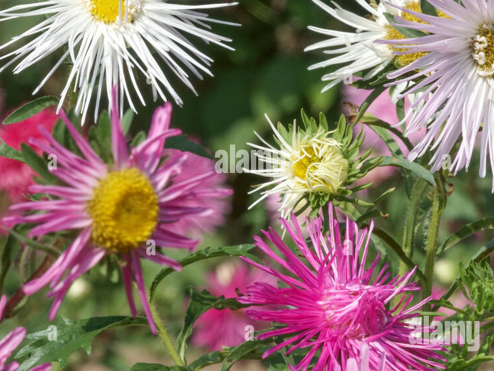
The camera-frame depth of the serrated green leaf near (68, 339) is 41 cm.
